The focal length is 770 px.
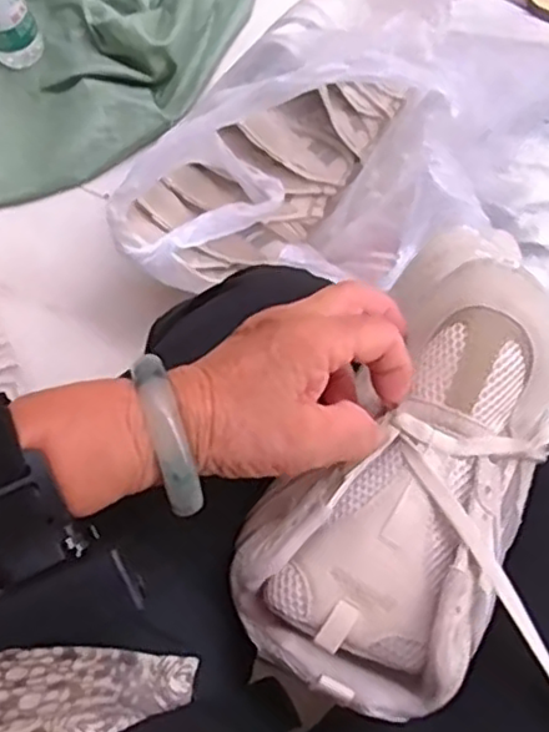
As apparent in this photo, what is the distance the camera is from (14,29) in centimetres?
89.0

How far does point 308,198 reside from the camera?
2.643 feet

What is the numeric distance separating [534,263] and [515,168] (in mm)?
88

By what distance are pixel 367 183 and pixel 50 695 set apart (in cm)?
67.6

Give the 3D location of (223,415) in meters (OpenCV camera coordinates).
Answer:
(-0.019, 0.019, 0.291)

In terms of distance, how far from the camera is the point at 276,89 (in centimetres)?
58.6

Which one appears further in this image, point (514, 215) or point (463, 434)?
point (514, 215)

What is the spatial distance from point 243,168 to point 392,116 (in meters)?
0.240

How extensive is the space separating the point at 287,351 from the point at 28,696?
7.28 inches

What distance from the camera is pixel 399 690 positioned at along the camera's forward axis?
36.2cm

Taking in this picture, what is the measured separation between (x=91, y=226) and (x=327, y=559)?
67.1 centimetres

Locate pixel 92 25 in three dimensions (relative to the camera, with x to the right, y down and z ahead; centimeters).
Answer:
(-21.5, -40.4, 89.5)

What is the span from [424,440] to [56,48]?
0.801 metres

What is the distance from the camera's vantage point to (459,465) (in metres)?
0.348

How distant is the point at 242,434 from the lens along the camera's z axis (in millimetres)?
292

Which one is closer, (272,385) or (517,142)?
(272,385)

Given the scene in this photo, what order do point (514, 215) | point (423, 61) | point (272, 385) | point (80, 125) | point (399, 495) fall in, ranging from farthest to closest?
point (80, 125) → point (514, 215) → point (423, 61) → point (399, 495) → point (272, 385)

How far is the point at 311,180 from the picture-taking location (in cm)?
79.1

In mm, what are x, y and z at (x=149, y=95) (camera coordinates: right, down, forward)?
(-150, -324, 907)

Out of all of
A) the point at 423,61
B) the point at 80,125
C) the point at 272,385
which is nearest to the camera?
the point at 272,385

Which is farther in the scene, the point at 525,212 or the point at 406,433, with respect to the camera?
the point at 525,212

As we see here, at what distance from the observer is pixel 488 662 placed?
1.189 ft

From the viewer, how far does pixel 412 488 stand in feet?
1.133
